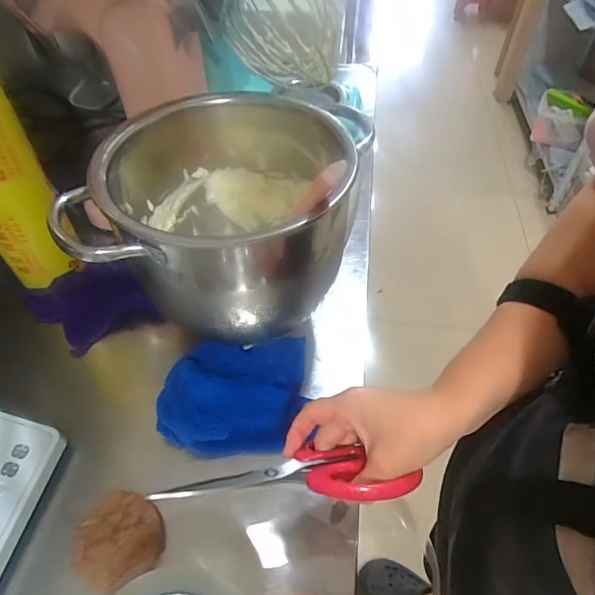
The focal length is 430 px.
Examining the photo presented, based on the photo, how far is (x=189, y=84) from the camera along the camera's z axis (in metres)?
0.587

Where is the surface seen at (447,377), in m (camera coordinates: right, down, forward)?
(0.112, 0.060, 0.322)

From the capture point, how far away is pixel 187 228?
52.8 centimetres

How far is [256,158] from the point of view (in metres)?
0.508

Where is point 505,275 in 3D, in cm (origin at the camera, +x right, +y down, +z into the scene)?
(101.8, -10.8, 212.1)

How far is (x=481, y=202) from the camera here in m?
2.091

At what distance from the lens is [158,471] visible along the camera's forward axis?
1.474 ft

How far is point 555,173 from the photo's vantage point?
194.4 cm

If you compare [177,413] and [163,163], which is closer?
[177,413]

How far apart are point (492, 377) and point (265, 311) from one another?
0.188m

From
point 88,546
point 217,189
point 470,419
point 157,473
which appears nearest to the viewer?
point 470,419

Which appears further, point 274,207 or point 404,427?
point 274,207

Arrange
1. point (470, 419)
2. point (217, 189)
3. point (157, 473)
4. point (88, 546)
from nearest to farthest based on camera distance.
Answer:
point (470, 419) < point (88, 546) < point (157, 473) < point (217, 189)

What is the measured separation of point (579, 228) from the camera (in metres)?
0.312

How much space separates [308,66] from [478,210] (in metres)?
1.835

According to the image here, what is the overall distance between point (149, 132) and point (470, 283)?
196.5cm

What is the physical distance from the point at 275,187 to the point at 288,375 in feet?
0.745

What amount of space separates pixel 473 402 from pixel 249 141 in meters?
0.361

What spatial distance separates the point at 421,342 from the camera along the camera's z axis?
158.8cm

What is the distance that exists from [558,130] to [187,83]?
196.4cm

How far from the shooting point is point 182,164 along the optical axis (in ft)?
1.604

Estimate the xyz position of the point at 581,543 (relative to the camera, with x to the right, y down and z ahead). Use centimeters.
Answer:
(17.7, 15.3, 26.9)
